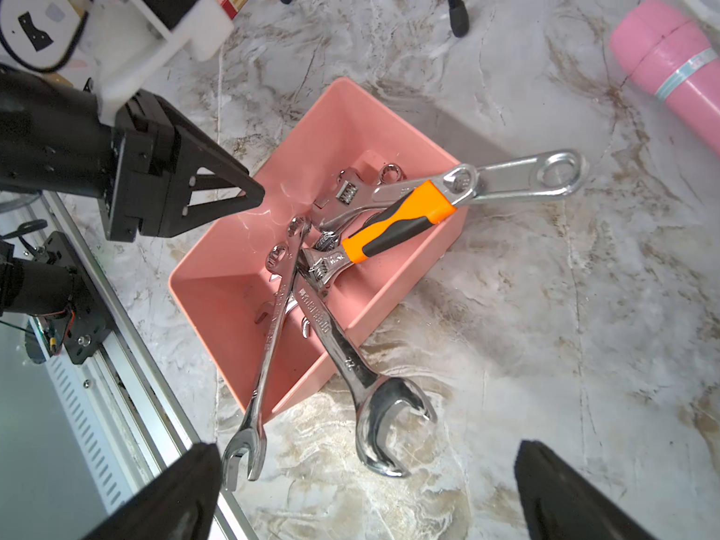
### At which pixel can you see the big open-ended wrench, and how far away, in inches? Not visible? Then just say unknown.
[345, 361], 7.5 inches

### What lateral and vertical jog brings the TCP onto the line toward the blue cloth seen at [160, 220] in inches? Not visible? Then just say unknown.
unknown

### How far away from the fingertips is the orange-handled adjustable wrench in inches? Not visible? Then just say unknown.
~6.4 inches

